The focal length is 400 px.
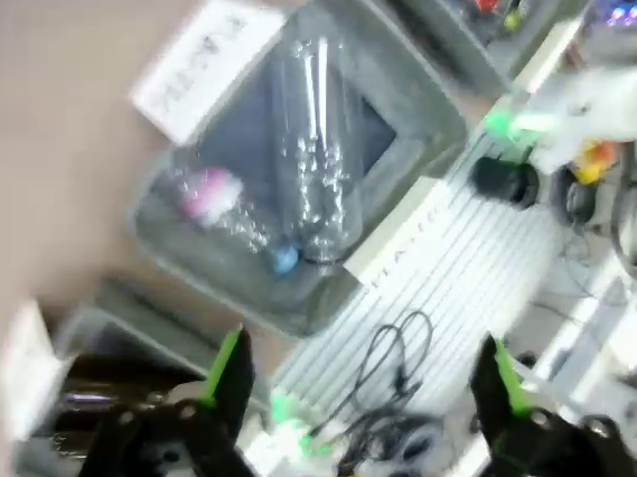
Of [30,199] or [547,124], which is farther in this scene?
[547,124]

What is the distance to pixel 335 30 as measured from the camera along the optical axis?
337 millimetres

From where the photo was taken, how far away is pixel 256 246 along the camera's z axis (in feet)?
1.258

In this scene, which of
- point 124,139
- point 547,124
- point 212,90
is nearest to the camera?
point 212,90

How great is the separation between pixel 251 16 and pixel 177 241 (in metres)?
0.195

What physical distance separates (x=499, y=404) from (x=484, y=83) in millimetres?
368

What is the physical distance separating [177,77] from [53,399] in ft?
1.051

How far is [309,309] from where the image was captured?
0.404 meters

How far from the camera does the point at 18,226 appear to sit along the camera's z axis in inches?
12.11

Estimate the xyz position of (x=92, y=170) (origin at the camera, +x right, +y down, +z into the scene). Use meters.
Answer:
(-0.209, -0.064, 0.331)

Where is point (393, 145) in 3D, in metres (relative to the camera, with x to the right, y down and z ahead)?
(0.083, -0.105, 0.438)

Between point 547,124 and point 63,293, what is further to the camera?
point 547,124

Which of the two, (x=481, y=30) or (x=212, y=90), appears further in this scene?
(x=481, y=30)

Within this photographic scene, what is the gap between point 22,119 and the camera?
292mm

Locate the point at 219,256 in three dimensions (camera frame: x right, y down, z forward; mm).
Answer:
(-91, 16, 364)

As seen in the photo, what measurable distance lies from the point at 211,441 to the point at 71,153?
1.100 feet

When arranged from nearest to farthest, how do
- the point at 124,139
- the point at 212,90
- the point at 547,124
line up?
the point at 212,90 < the point at 124,139 < the point at 547,124

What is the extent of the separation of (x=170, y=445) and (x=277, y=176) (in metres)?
0.321

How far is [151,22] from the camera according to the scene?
1.053 feet

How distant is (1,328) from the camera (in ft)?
1.007

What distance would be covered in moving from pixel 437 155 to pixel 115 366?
394mm

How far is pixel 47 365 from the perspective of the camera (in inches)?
11.25

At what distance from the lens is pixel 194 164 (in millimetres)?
327
